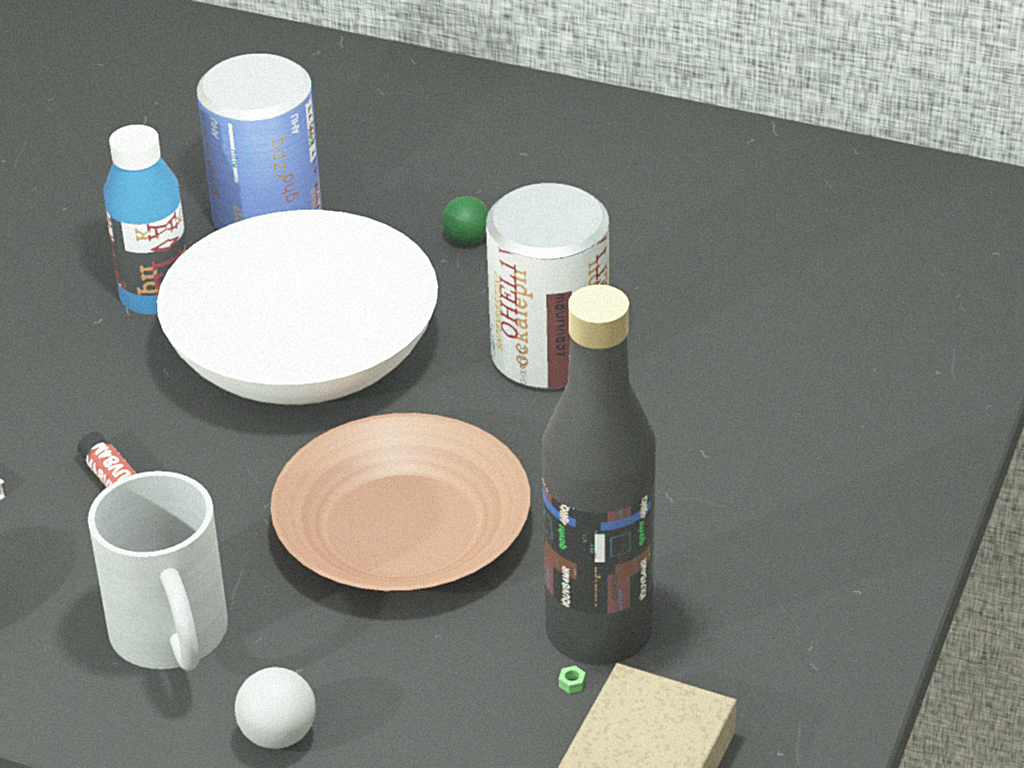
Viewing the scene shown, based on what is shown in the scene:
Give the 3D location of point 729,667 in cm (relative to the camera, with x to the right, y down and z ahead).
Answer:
(12.0, 15.6, 141.1)

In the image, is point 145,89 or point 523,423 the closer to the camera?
point 523,423

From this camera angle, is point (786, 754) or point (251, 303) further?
point (251, 303)

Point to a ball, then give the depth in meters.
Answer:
(275,708), 1.346 meters

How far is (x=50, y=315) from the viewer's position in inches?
65.42

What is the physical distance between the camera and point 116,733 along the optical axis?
1385 mm

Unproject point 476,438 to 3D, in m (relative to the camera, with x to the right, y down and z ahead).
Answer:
(-0.021, 0.032, 1.528)

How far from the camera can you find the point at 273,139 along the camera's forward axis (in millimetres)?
1653

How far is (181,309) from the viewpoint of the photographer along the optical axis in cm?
161.2

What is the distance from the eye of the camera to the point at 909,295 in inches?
65.23

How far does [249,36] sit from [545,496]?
2.196ft

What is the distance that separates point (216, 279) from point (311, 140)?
0.12 meters

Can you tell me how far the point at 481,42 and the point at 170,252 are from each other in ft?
1.14

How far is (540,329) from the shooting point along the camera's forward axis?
5.112 ft

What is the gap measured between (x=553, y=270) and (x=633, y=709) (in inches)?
11.78

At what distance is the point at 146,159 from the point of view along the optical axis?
62.78 inches

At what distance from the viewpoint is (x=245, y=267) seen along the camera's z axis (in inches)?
65.08

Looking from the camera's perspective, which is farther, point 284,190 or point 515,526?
point 284,190
